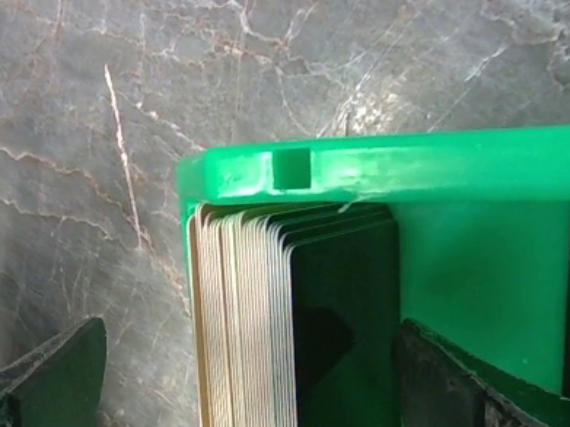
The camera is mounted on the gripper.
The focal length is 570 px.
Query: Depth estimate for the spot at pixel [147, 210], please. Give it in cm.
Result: 20.7
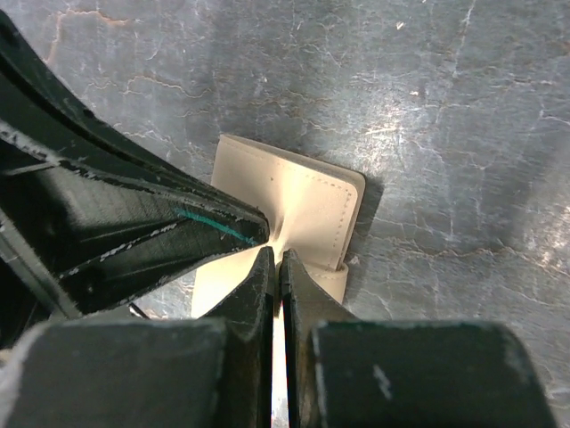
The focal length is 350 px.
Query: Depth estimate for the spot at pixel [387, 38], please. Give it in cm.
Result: 13.5
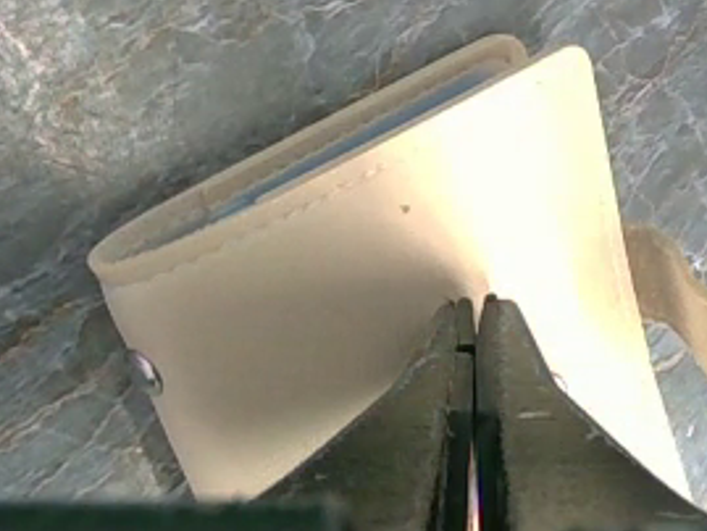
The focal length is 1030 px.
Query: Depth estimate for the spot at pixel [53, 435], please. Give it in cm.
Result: 13.9
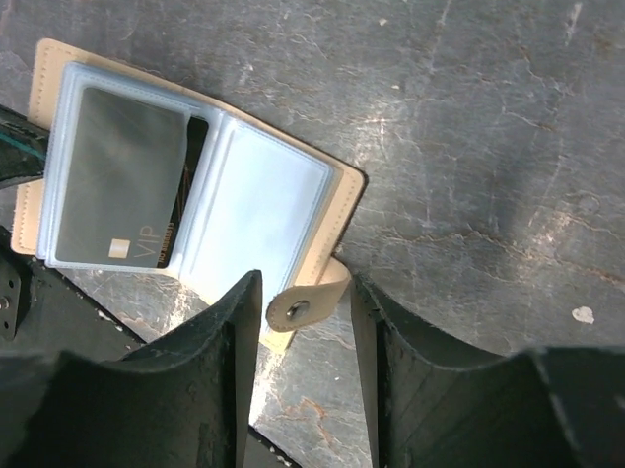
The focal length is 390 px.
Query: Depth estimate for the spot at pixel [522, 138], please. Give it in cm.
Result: 14.1
